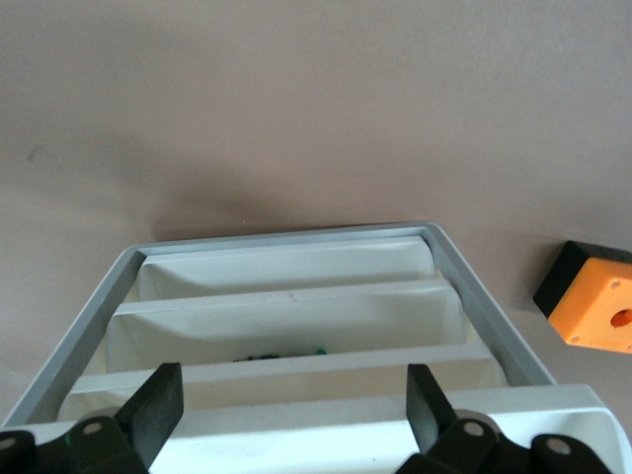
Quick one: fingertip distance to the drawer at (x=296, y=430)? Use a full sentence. The distance from the fingertips to the drawer at (x=296, y=430) is 1.7 cm.
